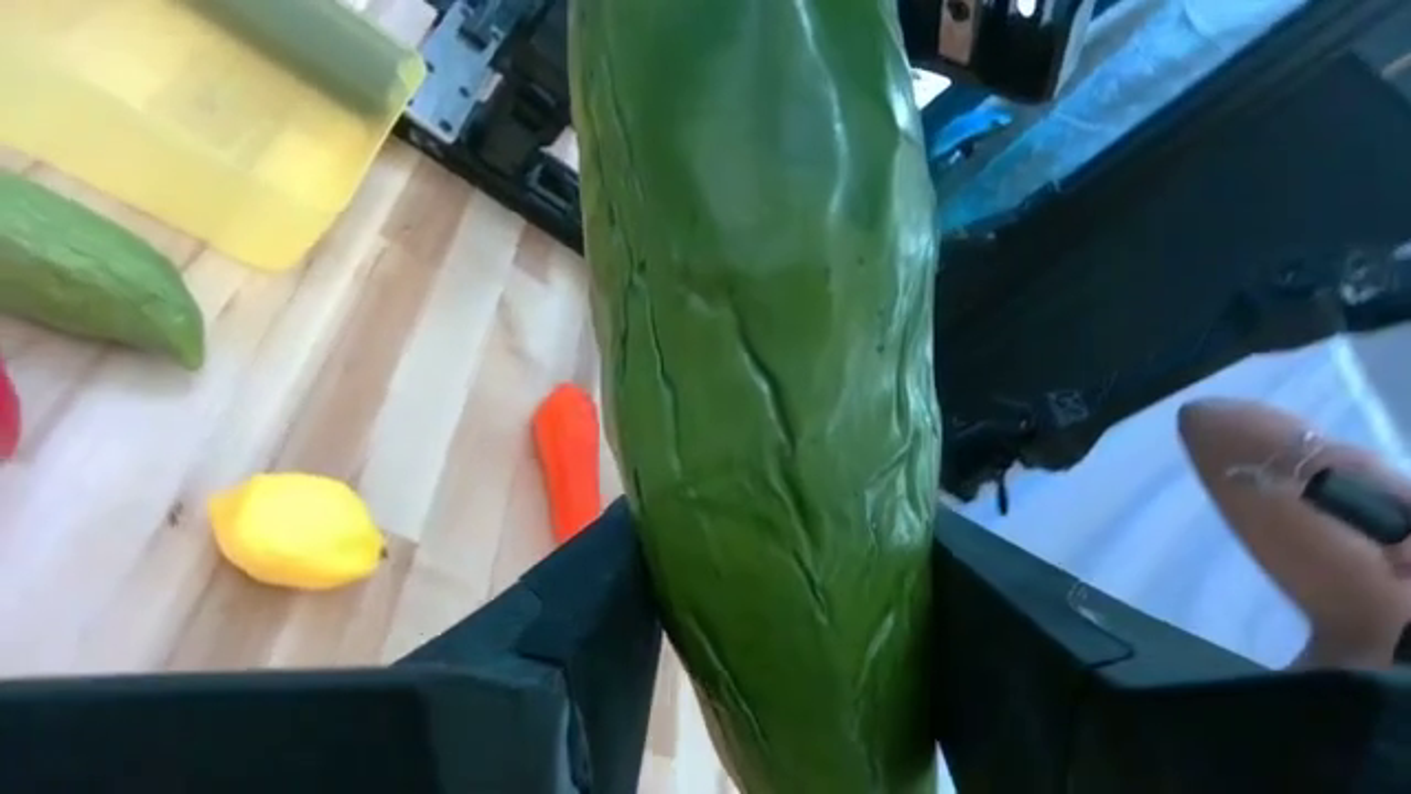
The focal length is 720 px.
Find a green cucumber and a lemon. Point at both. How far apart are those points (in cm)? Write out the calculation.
Green cucumber: pixel (761, 199), depth ≈ 7.0 cm
Lemon: pixel (292, 521), depth ≈ 29.6 cm
Difference across the image ≈ 19.3 cm
Depth difference = 29.6 - 7.0 = 22.6 cm
Distance = sqrt(difference across the image^2 + depth difference^2) = sqrt(19.3^2 + 22.6^2) = 29.7 cm
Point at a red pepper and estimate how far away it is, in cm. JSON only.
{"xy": [7, 384], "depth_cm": 23.9}
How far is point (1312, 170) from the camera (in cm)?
62.4
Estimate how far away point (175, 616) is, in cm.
28.8
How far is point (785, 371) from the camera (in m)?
0.072
